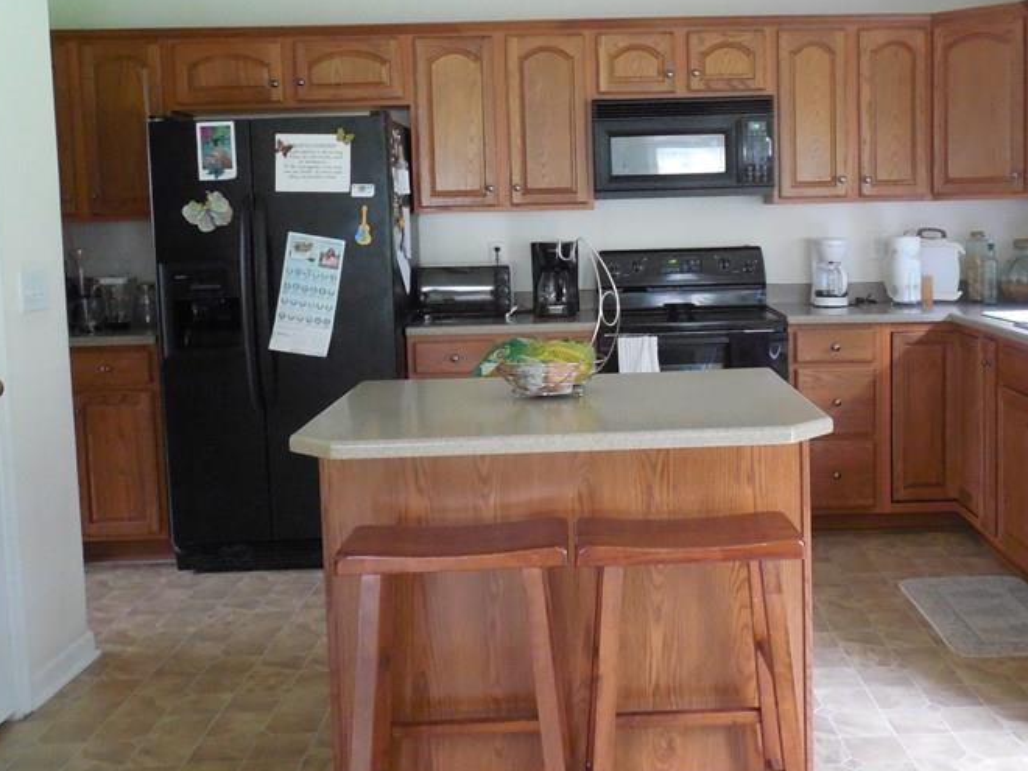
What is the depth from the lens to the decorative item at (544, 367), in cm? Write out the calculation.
Edge pixels: (479, 365), (595, 370)
Actual size parallel to the image plane ≈ 29.2 cm
Size in pixels = sqrt((595 - 479)^2 + (370 - 365)^2) = 116 px
Focal length ≈ 1150 px
Distance = focal length * actual size / size in pixels = 1150 * 29.2 / 116 = 289.5 cm
